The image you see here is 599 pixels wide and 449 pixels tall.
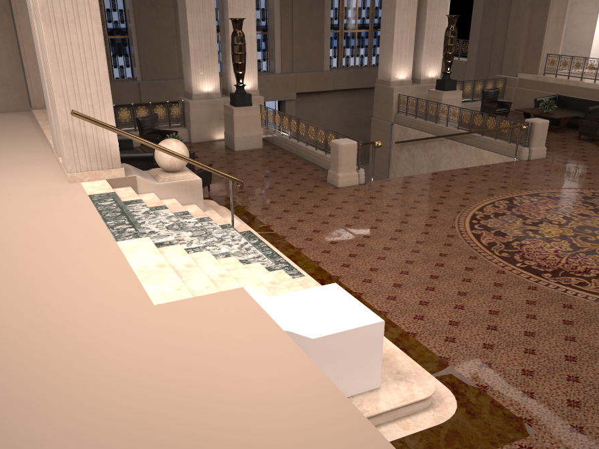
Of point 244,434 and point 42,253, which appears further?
point 42,253

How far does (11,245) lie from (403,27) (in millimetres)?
13728

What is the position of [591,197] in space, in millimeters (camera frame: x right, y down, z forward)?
(5250, -478, 10832)

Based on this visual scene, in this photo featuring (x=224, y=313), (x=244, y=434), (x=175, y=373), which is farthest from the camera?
(x=224, y=313)

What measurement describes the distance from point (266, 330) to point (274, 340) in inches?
6.4

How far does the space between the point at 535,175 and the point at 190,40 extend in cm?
840

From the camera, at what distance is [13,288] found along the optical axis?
503cm

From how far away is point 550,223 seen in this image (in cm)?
951

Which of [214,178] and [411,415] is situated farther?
[214,178]

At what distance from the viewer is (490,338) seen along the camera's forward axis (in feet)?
20.1

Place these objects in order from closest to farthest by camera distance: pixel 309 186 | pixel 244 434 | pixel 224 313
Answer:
pixel 244 434
pixel 224 313
pixel 309 186

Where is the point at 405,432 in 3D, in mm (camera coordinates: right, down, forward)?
(870, 1692, 4679)

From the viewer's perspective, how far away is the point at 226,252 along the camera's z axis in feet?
22.4

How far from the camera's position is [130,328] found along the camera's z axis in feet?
14.4

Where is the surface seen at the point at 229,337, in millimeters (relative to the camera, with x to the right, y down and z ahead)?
(-513, 819, 4259)

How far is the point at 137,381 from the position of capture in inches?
147

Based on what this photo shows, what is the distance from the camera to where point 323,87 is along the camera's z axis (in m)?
23.7

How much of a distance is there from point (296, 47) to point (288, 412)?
21.1m

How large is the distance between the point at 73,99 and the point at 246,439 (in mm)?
6011

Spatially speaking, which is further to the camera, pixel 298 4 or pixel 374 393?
pixel 298 4

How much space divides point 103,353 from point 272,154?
10.2m

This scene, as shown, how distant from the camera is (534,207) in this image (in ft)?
33.6

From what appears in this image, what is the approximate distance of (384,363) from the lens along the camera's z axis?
540 centimetres
